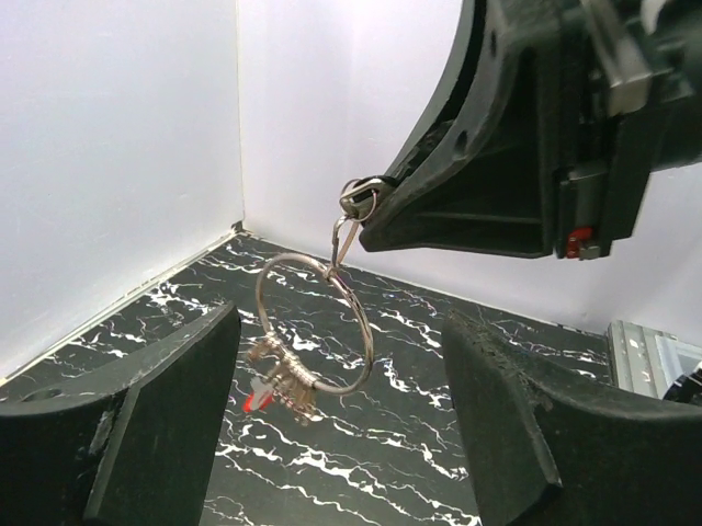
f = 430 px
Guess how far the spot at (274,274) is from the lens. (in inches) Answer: 30.8 inches, roughly.
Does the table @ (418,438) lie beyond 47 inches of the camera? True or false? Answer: False
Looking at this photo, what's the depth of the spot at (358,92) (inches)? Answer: That's 28.2 inches.
